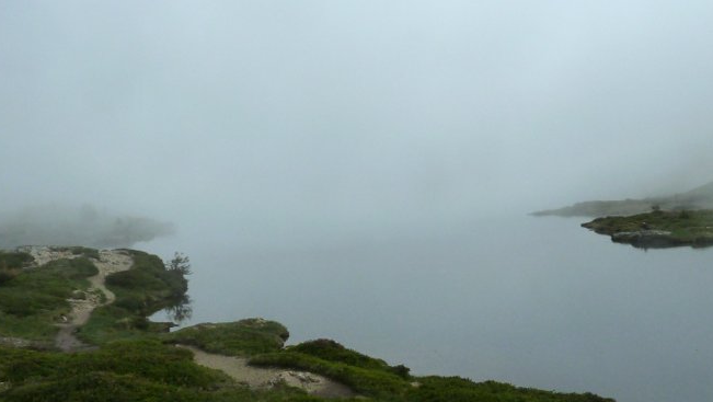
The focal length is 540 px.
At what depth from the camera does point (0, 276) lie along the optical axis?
7887 cm

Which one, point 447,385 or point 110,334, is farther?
point 110,334

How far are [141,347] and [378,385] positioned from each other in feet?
65.1

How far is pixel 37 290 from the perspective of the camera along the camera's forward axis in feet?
242

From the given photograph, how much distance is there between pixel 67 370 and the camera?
32187 mm

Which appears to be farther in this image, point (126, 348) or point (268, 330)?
point (268, 330)

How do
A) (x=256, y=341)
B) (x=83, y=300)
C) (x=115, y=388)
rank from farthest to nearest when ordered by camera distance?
(x=83, y=300) > (x=256, y=341) > (x=115, y=388)

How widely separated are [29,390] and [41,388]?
500 millimetres

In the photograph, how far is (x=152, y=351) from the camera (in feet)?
134

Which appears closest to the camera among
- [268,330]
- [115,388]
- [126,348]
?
[115,388]

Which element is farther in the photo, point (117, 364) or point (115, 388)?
point (117, 364)

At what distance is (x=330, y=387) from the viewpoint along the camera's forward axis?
112 feet

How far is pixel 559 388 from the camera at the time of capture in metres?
42.3

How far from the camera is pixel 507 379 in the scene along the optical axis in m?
46.4

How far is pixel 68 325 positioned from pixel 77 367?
109ft

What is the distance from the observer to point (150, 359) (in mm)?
35746

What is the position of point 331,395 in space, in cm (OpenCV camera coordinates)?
(-129, 1127, 3212)

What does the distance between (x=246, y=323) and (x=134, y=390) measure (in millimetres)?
36353

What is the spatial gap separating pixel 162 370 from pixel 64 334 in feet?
100

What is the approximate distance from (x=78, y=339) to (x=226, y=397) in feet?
112

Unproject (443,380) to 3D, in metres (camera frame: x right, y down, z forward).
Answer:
(5.98, 12.09, 36.56)

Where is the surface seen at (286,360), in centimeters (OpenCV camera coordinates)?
(-480, 1144, 4000)

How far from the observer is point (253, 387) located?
33.6m
